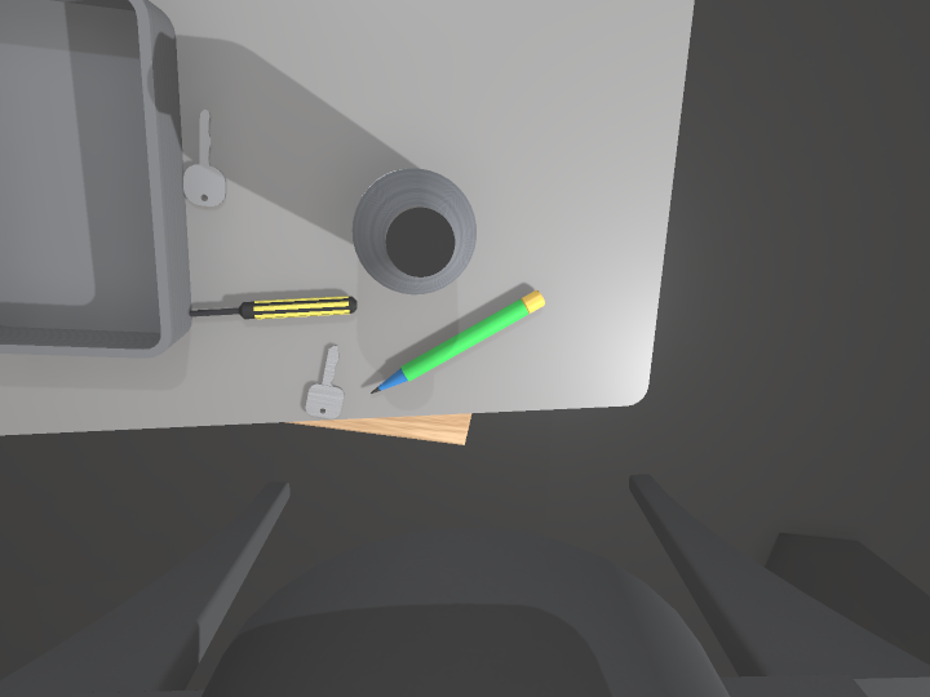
- Left/right offset of the tray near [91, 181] with respect to the end effector (cm)?
= 21 to the left
- In image terms, is the key near [204, 173] left of the end effector? Write 1 for yes and 0 for no.
= 1
- In the wrist view, how should the gripper be shifted to sit in line with the screwdriver (cm)?
= 11 to the left, 2 up
- How much further along its pointing direction must the tool tip go to reach the level of point [437, 261] (cm)?
= 9
- Suppose you drive the end effector forward by 50 cm. Would you still come up short of the marker? Write 1 for yes and 0 for no.
= 0
- In order to align with the bottle, should the arm translate left or right?
= left
